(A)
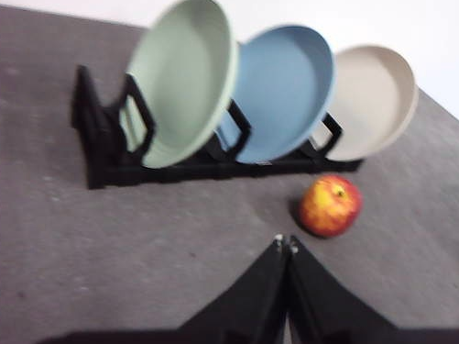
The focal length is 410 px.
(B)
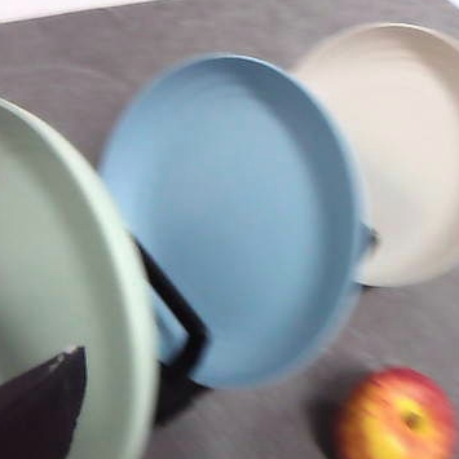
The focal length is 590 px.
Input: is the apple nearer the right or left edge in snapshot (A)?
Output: Right.
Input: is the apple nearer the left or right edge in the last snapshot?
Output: Right.
